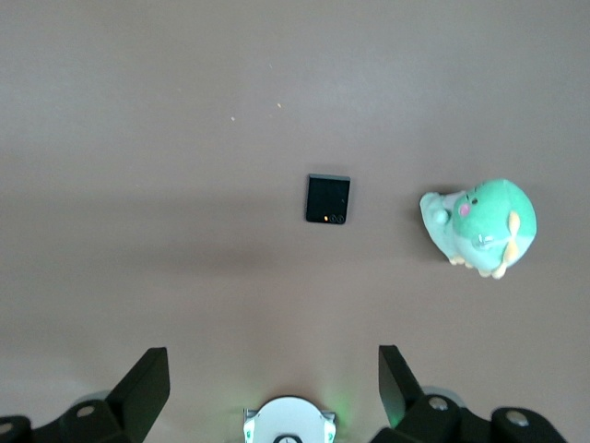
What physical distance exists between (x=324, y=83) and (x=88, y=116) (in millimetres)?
403

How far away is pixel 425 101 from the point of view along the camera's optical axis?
23.12 inches

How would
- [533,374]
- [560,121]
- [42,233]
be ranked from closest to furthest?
1. [560,121]
2. [42,233]
3. [533,374]

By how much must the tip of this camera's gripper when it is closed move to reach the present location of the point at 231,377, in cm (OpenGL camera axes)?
(-12.1, -25.1, -55.2)

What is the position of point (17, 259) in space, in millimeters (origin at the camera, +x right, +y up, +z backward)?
(-526, -69, -663)

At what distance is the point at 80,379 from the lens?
725 millimetres

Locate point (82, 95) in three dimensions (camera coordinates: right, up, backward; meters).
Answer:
(-0.361, 0.214, -0.593)

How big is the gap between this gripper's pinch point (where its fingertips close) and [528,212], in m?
0.43

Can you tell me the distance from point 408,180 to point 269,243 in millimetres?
269

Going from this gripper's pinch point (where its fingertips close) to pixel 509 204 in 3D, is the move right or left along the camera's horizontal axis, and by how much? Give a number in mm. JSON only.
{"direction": "right", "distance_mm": 282}

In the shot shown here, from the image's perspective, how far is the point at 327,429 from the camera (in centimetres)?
71.1

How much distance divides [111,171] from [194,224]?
170 mm

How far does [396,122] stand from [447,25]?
165 millimetres

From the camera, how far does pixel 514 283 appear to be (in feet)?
2.16

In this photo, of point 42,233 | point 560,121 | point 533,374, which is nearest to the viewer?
point 560,121

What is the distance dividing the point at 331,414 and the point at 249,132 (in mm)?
581

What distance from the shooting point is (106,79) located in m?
0.59

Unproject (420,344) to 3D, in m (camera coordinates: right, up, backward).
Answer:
(0.241, -0.237, -0.692)

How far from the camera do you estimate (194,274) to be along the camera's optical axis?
0.67 metres

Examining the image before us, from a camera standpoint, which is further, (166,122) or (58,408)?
(58,408)

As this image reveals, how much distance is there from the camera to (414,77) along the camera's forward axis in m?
0.58

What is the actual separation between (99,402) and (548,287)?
768 mm

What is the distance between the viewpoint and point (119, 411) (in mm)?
112

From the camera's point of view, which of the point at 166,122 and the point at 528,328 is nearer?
the point at 166,122

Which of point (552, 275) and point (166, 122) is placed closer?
point (166, 122)

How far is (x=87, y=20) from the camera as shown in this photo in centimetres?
56.7

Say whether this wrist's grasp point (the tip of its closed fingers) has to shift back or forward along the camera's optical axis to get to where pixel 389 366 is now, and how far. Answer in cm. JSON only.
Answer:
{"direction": "back", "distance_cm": 3.3}
